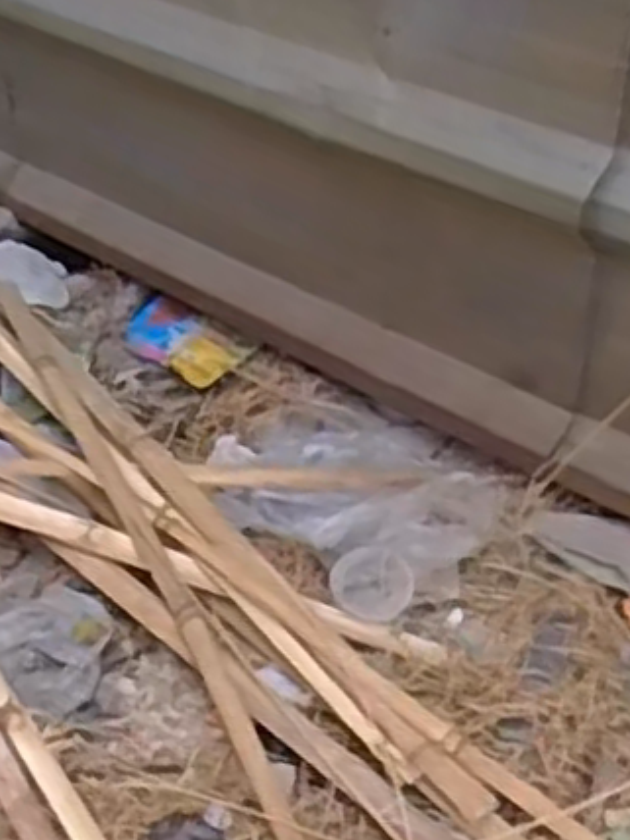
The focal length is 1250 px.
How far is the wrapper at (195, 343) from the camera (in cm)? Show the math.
Opposite edges: (134, 313), (232, 373)
Physical size ≈ 12.5 cm
Size in pixels = √((232 - 134)² + (373 - 313)²) = 115 px
Distance from the camera = focal length · physical size / size in pixels = 1250 · 12.5 / 115 = 135.9 cm
